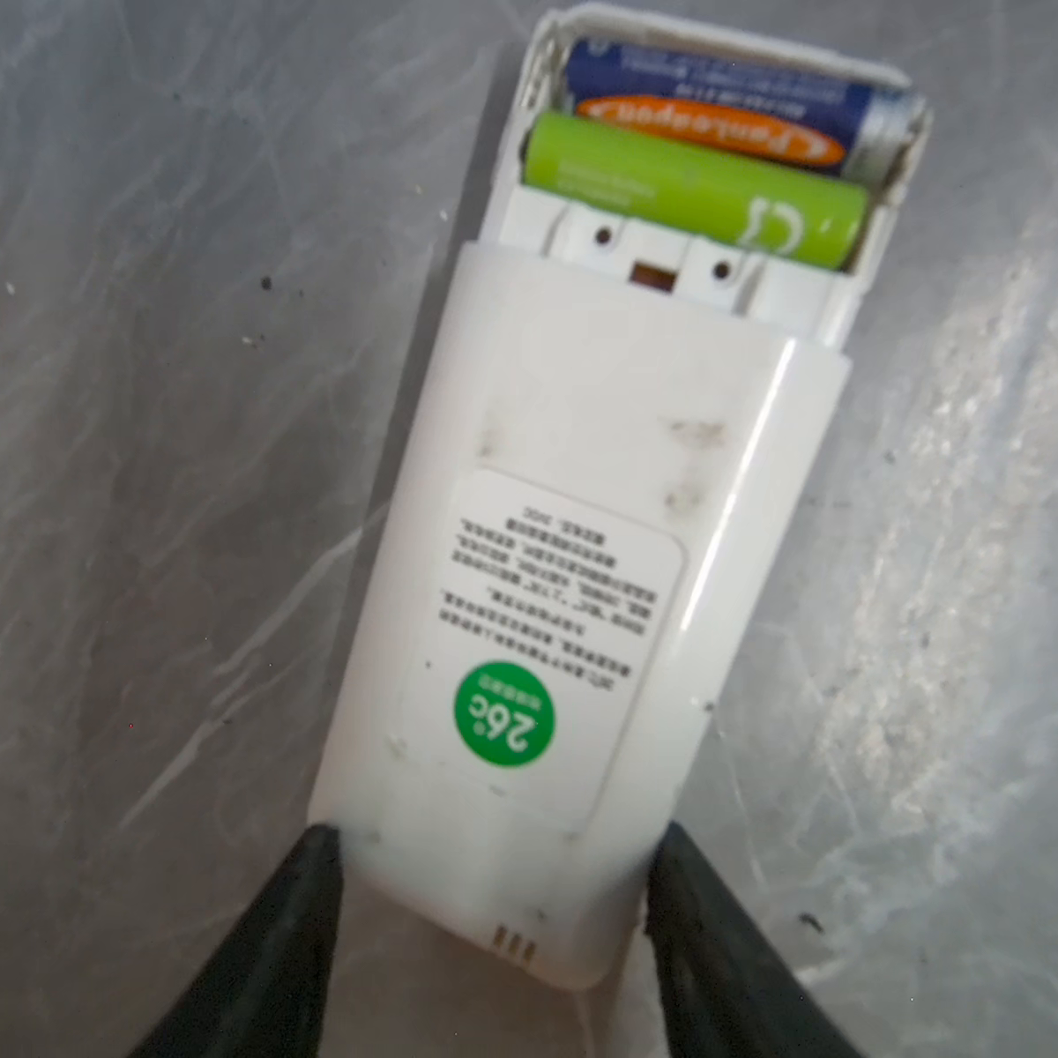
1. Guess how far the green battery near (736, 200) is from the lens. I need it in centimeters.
About 7.4cm from the camera.
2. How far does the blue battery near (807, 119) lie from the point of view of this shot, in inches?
2.9in or so.
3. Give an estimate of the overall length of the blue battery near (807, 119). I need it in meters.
Estimated 0.044m.
